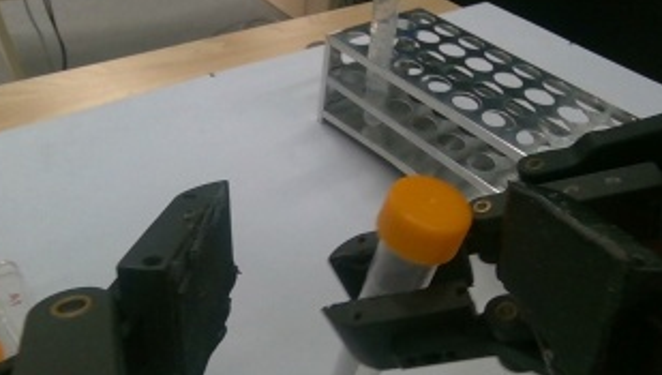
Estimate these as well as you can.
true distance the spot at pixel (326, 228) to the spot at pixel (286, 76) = 18.6 centimetres
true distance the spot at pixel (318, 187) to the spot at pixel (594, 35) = 104.1 centimetres
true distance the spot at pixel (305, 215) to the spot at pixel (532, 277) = 22.1 centimetres
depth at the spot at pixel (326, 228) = 29.4 centimetres
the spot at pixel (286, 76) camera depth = 42.5 centimetres
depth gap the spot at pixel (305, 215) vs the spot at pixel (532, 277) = 21.4 centimetres
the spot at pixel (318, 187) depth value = 32.1 centimetres
